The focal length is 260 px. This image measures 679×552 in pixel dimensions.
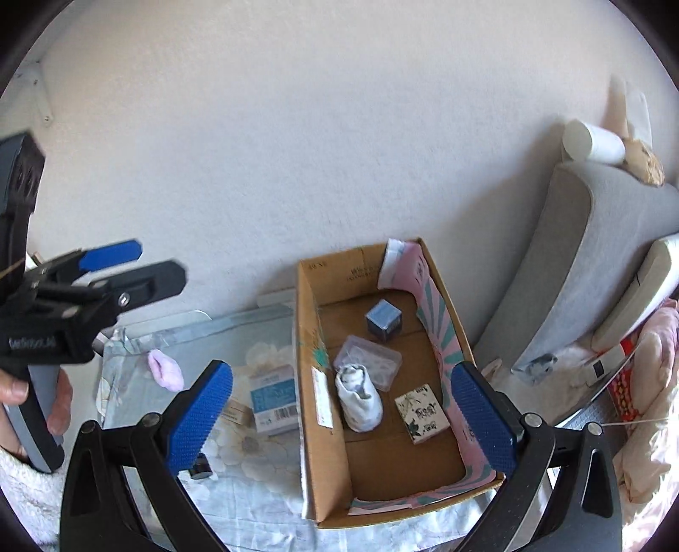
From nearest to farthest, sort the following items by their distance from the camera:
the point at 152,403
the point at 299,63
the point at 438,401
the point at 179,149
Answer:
the point at 299,63 → the point at 179,149 → the point at 438,401 → the point at 152,403

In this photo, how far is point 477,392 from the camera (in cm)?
8.1

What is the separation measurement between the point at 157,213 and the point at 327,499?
0.36 meters

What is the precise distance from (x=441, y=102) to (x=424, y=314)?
265 millimetres

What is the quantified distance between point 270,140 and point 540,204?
407 mm

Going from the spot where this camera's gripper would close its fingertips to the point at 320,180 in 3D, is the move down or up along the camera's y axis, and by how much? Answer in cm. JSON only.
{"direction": "up", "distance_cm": 15.6}

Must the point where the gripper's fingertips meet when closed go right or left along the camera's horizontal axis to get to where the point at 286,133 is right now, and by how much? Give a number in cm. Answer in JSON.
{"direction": "left", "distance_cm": 5.4}

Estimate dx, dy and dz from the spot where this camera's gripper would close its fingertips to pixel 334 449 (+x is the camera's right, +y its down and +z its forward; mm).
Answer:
(-6, 128, 101)

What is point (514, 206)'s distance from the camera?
0.32m

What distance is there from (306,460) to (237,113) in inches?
12.82

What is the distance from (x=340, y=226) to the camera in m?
0.33

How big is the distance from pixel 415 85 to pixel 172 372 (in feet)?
1.66

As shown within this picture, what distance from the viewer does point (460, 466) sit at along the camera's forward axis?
0.22 m

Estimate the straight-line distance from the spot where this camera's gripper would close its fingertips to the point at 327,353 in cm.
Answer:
22.3

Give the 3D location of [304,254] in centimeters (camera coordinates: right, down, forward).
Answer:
(-4.6, -4.4, 35.4)

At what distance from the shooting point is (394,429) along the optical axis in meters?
0.27

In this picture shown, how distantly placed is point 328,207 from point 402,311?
182 mm

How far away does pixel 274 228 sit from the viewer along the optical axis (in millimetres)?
315

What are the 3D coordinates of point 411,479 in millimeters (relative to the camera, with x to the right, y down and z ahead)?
(81, 213, 224)

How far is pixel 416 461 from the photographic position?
0.778 ft

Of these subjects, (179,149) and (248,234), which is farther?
(248,234)

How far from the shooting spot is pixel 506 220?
13.32 inches

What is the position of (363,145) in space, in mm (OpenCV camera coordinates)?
(26, -151, 247)

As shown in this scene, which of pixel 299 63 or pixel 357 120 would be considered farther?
pixel 357 120

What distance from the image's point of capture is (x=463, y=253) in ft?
1.25

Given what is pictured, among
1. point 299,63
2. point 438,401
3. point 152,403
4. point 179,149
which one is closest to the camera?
point 299,63
